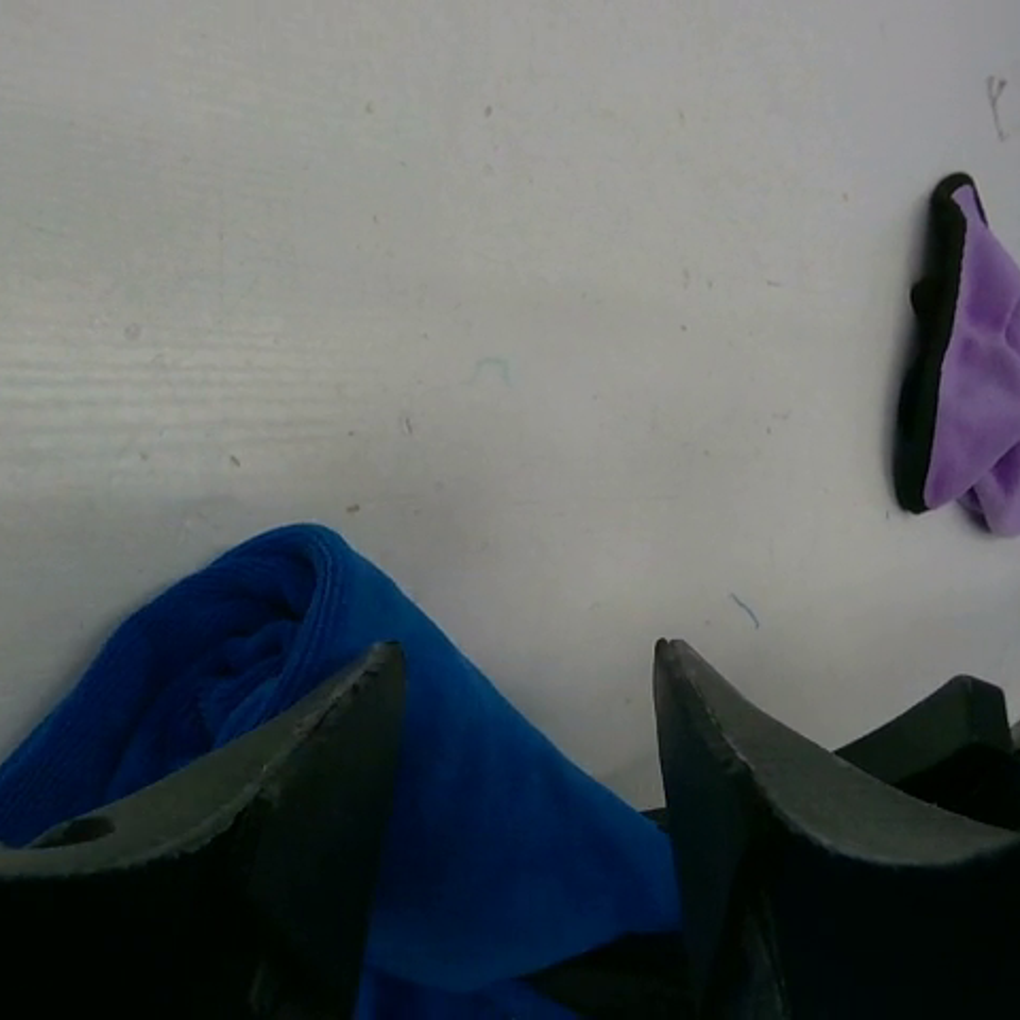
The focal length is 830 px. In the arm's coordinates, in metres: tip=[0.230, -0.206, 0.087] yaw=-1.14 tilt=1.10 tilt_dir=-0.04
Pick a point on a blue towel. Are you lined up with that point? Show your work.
Blue towel: pixel (415, 766)
Spot straight below the gripper: (413, 640)
Offset right in the image ≈ -0.005 m
Offset up in the image ≈ -0.024 m
Image right, in the arm's axes = (cos(yaw), sin(yaw)) = (cos(-1.14), sin(-1.14)) = (0.418, -0.909)
Image up, in the arm's axes = (-sin(yaw), cos(yaw)) = (0.909, 0.418)
Move = offset right × image right + offset up × image up = -0.005 × (0.418, -0.909) + (-0.024) × (0.909, 0.418) = (-0.024, -0.005) m
New position = tip + move = (0.230, -0.206) + (-0.024, -0.005) = (0.206, -0.211) m
Distance to move = √((-0.024)² + (-0.005)²) = 0.025 m
Lined up (within 0.02 m)? 0.025 ≥ 0.02, so no
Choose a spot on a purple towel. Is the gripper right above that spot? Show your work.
Purple towel: pixel (989, 394)
Spot straight below the gripper: (413, 640)
Offset right in the image ≈ 0.349 m
Offset up in the image ≈ 0.109 m
Image right, in the arm's axes = (cos(yaw), sin(yaw)) = (cos(-1.14), sin(-1.14)) = (0.418, -0.909)
Image up, in the arm's axes = (-sin(yaw), cos(yaw)) = (0.909, 0.418)
Move = offset right × image right + offset up × image up = 0.349 × (0.418, -0.909) + 0.109 × (0.909, 0.418) = (0.245, -0.272) m
New position = tip + move = (0.230, -0.206) + (0.245, -0.272) = (0.475, -0.478) m
Distance to move = √(0.245² + (-0.272)²) = 0.366 m
Lined up (within 0.02 m)? 0.366 ≥ 0.02, so no
